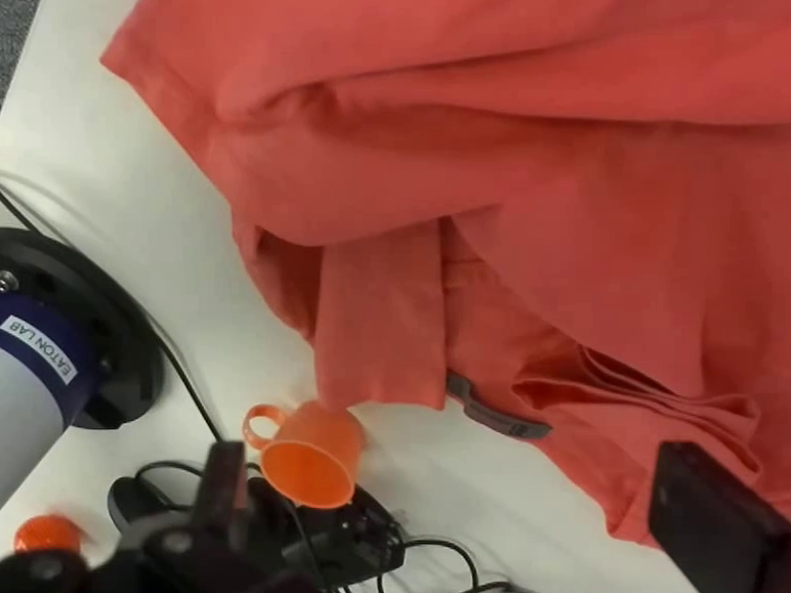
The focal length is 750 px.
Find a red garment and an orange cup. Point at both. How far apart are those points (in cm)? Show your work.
Red garment: at (613, 191), depth ≈ 28.9 cm
Orange cup: at (313, 449), depth ≈ 43.2 cm
Offset across the image ≈ 16.1 cm
Depth offset = 43.2 − 28.9 = 14.3 cm
Total distance = √(offset across the image² + depth offset²) = √(16.1² + 14.3²) = 21.5 cm
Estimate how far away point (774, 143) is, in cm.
25.6
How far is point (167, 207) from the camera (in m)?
0.39
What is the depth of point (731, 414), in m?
0.31
